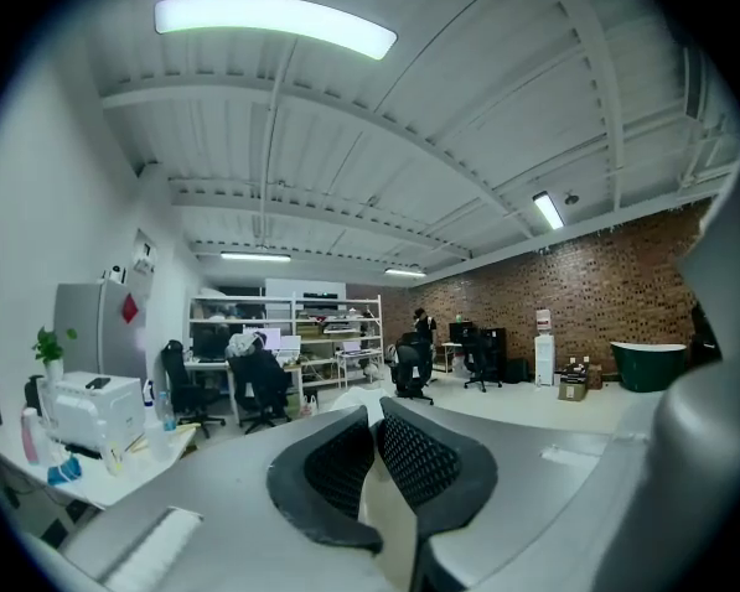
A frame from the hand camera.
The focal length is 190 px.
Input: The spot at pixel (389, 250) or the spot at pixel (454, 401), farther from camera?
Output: The spot at pixel (389, 250).
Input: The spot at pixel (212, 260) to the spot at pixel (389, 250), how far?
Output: About 12.5ft.
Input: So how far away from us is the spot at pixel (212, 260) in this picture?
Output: About 10.5ft.
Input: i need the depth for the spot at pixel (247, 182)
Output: About 5.7ft.
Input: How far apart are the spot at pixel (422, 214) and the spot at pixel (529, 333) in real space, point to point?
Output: About 9.8ft.
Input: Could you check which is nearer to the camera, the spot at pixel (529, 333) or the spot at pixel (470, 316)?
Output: The spot at pixel (529, 333).
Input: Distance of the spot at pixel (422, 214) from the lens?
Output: About 8.8ft.
